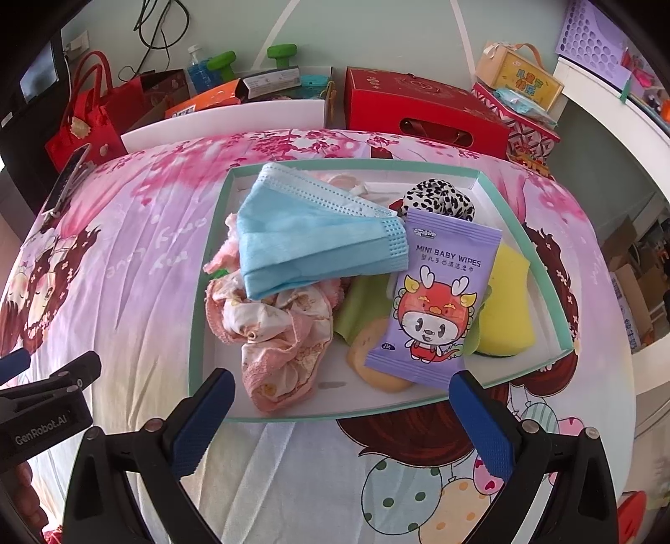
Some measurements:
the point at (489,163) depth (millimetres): 321
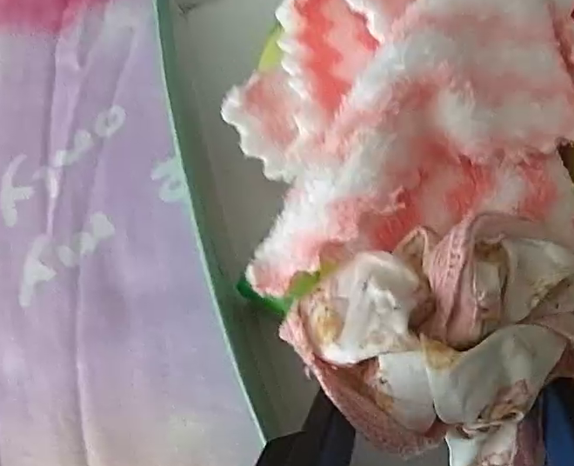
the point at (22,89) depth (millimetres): 210
